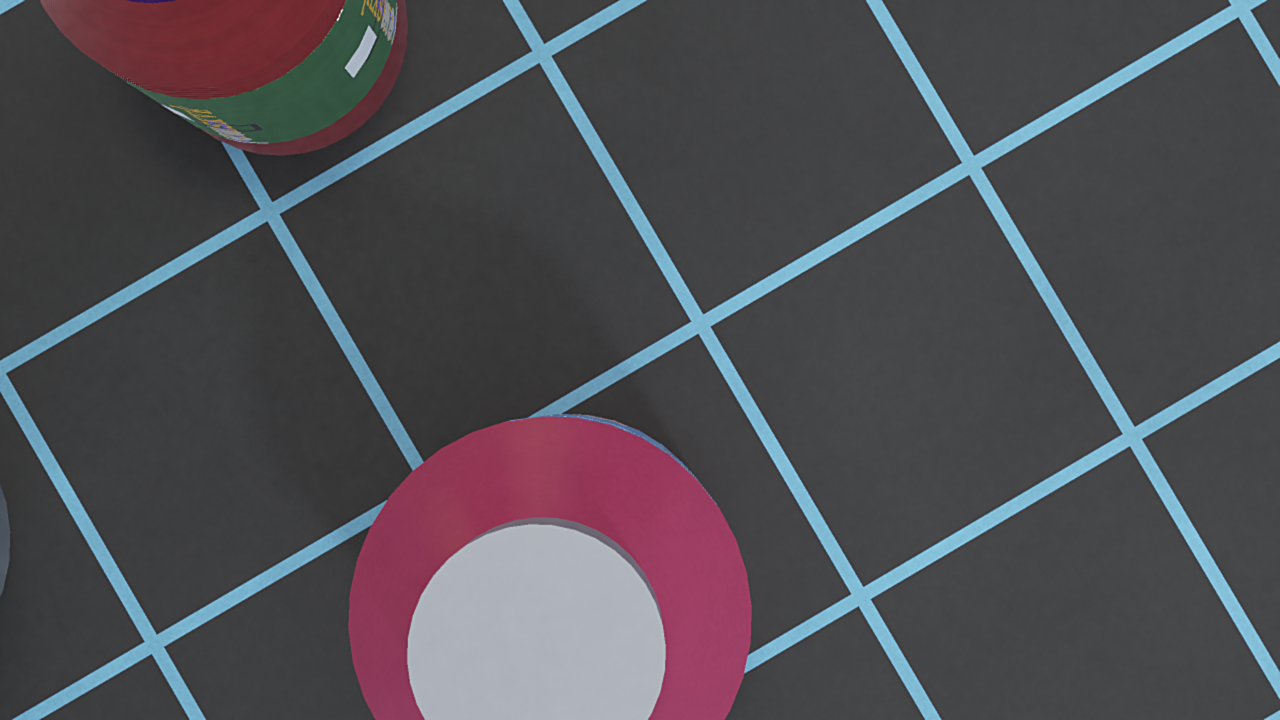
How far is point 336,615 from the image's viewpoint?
315 millimetres

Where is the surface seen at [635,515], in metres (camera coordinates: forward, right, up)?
(0.225, -0.001, -0.020)

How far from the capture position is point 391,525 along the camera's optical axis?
0.769 ft

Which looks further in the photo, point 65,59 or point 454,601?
point 65,59

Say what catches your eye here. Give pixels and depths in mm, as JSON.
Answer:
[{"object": "bottle", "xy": [550, 583], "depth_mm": 204}]

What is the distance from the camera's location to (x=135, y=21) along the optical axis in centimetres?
23.7

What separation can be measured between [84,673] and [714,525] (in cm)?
13.9

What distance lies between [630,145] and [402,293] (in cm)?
4.9

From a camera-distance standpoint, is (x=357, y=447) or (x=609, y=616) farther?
(x=357, y=447)

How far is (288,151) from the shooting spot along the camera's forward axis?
0.31 meters

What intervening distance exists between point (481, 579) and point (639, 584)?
0.02 m

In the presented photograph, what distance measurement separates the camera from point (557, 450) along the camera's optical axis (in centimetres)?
23.2

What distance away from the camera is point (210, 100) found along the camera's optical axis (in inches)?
10.23

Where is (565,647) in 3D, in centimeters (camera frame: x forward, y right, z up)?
(20.4, -0.9, -3.3)

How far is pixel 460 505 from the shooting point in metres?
0.23

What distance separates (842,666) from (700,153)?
0.314 ft

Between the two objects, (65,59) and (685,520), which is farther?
(65,59)

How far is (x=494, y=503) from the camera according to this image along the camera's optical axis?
0.734 ft
